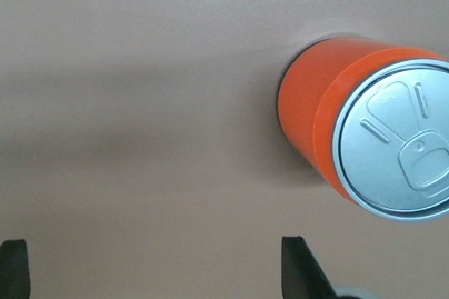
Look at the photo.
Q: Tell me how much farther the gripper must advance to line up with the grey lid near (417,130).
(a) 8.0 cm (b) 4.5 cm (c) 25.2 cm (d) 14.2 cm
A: c
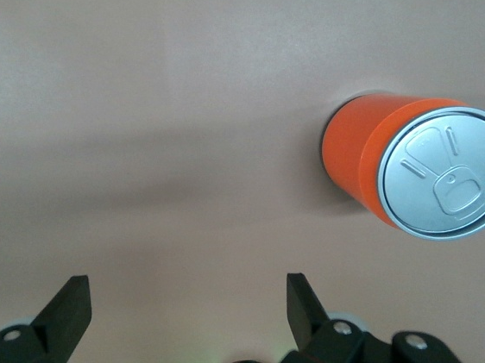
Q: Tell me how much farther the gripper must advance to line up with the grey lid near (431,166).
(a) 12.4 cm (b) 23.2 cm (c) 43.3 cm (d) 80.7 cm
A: b
